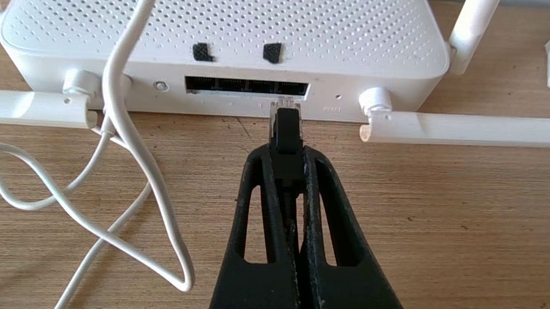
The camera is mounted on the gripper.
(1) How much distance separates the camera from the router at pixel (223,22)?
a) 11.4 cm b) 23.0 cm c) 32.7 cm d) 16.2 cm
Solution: d
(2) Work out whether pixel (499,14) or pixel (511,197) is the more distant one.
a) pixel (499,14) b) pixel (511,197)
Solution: a
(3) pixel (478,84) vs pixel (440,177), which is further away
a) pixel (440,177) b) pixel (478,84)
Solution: b
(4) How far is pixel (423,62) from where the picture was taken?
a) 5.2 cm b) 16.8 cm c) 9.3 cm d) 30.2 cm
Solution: b
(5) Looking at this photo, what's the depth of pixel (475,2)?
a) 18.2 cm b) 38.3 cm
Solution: a
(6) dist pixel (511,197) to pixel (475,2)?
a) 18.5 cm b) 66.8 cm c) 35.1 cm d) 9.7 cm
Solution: d
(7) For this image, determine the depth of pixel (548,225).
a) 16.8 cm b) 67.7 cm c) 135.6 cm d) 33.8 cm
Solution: a
